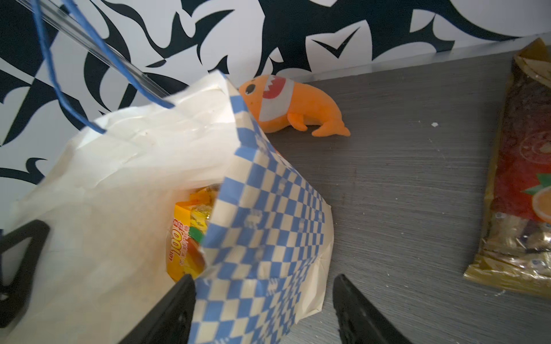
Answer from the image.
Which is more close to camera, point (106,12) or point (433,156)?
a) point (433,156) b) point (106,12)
a) point (433,156)
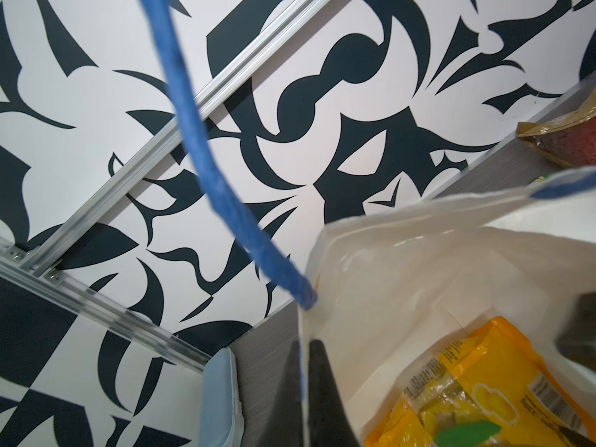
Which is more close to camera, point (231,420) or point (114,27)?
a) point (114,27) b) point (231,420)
a) point (114,27)
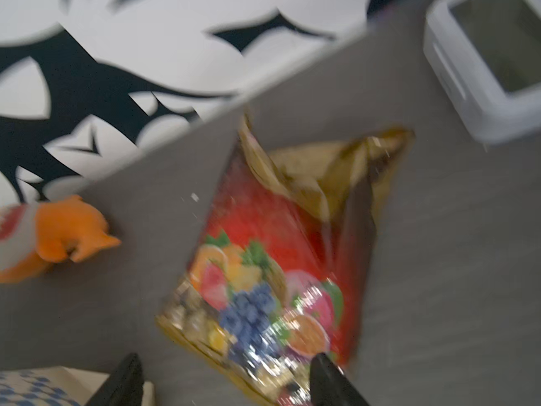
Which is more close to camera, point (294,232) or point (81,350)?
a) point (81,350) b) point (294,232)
b) point (294,232)
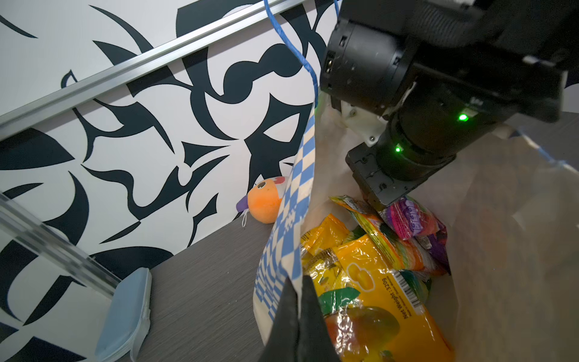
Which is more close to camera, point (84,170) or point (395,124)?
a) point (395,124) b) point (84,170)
a) point (395,124)
